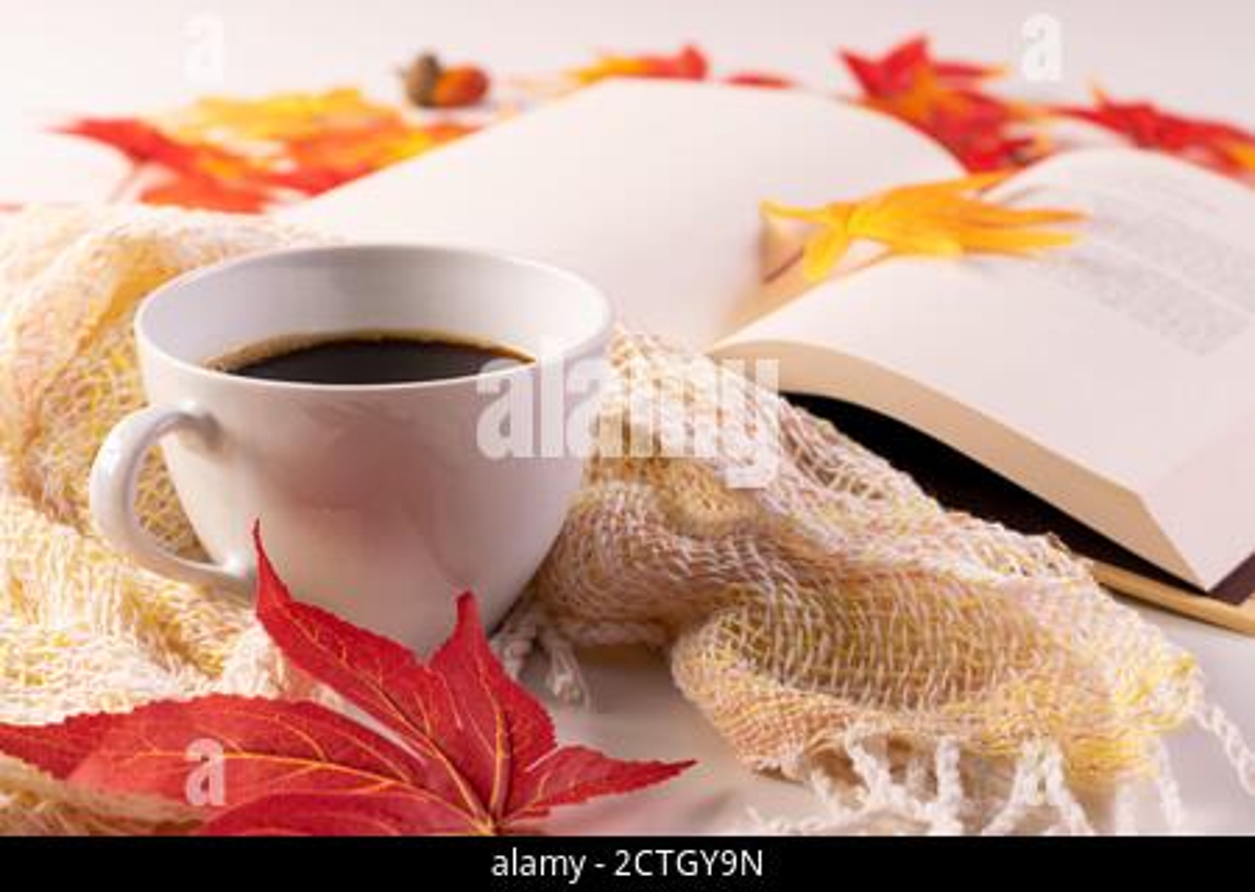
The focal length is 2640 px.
estimated depth of the yellow autumn leaf at column 924, row 224 (millimeters) = 689
the white coffee cup at column 361, row 447 camera depth (millimeters) = 511
the black coffee in cup at column 366, row 358 camera distance (millimeters) = 560
more distant of the surface at column 160, row 634 / the surface at column 1024, row 96 = surface at column 1024, row 96
straight-line distance the white coffee cup at column 361, row 447 to the cup rim at column 377, row 249 (millimeters) = 71
distance between the surface at column 96, row 634 and the surface at column 160, row 634 (millimeters) = 15
